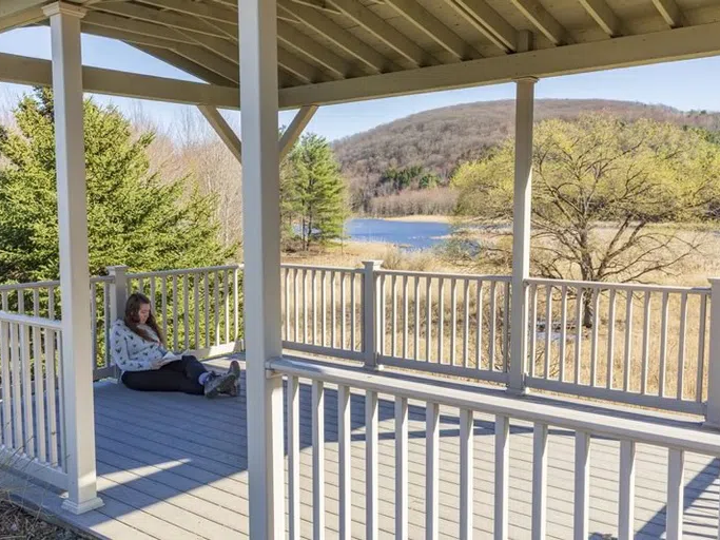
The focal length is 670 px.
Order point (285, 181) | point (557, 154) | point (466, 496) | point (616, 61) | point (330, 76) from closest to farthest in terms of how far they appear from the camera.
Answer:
point (466, 496)
point (616, 61)
point (330, 76)
point (557, 154)
point (285, 181)

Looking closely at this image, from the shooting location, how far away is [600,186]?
10552 millimetres

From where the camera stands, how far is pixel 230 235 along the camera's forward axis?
15.8 metres

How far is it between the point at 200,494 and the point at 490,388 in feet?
9.12

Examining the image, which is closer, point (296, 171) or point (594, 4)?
point (594, 4)

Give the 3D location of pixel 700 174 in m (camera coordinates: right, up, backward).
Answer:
(5.31, 1.49, -10.49)

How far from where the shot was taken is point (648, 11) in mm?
4389

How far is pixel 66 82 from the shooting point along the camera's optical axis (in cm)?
321

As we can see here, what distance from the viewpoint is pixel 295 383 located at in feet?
8.63

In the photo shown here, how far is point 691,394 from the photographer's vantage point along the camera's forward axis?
959cm

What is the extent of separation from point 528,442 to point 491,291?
1.48 m

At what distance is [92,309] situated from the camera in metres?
5.76

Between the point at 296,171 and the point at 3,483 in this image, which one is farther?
the point at 296,171

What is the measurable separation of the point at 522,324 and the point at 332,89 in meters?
2.64

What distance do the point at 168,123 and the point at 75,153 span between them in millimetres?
13840

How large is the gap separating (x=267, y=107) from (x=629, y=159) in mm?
9303

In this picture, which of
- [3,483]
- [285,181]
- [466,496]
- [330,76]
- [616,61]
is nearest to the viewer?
[466,496]

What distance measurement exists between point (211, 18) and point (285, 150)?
167 centimetres

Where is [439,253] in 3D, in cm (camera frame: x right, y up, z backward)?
(152, 31, -1285)

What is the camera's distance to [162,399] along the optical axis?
527cm

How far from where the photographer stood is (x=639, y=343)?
10.4 metres

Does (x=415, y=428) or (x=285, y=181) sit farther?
(x=285, y=181)

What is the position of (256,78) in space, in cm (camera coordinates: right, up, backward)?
(-40, 74, -257)
